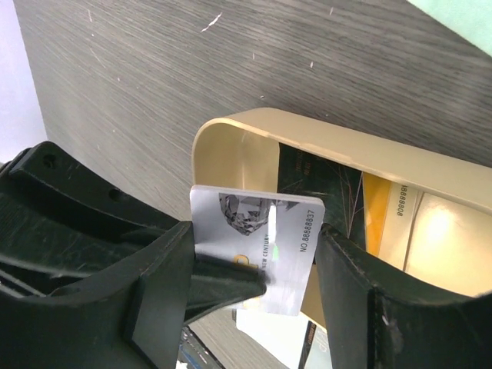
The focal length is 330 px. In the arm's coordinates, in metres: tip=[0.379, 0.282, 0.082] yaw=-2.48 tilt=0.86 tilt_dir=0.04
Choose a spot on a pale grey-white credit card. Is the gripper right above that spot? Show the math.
Pale grey-white credit card: pixel (256, 227)
Going straight down, the gripper lands at: (253, 228)
Gap right in the image: about 0.006 m
Gap up in the image: about 0.006 m
Image right, in the arm's axes = (cos(yaw), sin(yaw)) = (cos(-2.48), sin(-2.48)) = (-0.789, -0.614)
Image up, in the arm's axes = (-sin(yaw), cos(yaw)) = (0.614, -0.789)
Move = gap right * image right + gap up * image up = 0.006 * (-0.789, -0.614) + 0.006 * (0.614, -0.789) = (-0.001, -0.008) m
Goal = tip + move = (0.379, 0.282) + (-0.001, -0.008) = (0.378, 0.274) m
Distance to move = sqrt((-0.001)^2 + (-0.008)^2) = 0.008 m
Lined up (within 0.02 m)? 0.008 < 0.02, so yes
